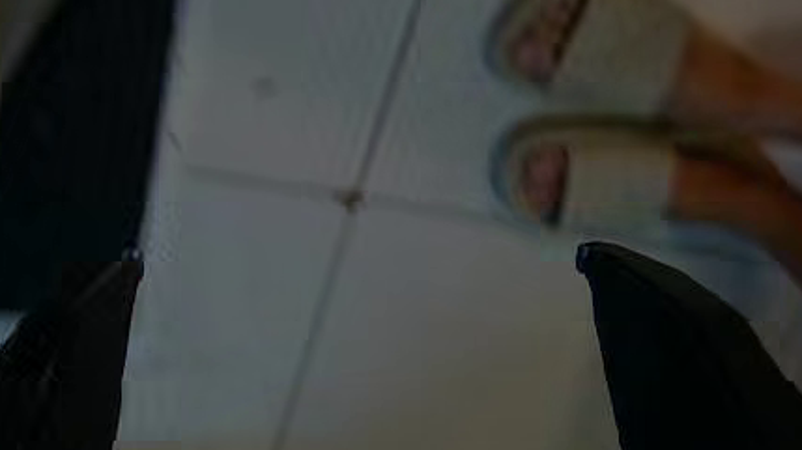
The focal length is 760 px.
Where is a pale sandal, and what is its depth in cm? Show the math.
Pixel: (623, 55)
Edges: (503, 5), (678, 72)
Span in pixels = sqrt((678 - 503)^2 + (72 - 5)^2) = 187 px
Physical span: about 16.6 cm
Distance = focal length * physical span / span in pixels = 760 * 16.6 / 187 = 67.5 cm
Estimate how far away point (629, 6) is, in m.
0.66
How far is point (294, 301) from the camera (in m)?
0.76
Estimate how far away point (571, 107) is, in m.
0.72
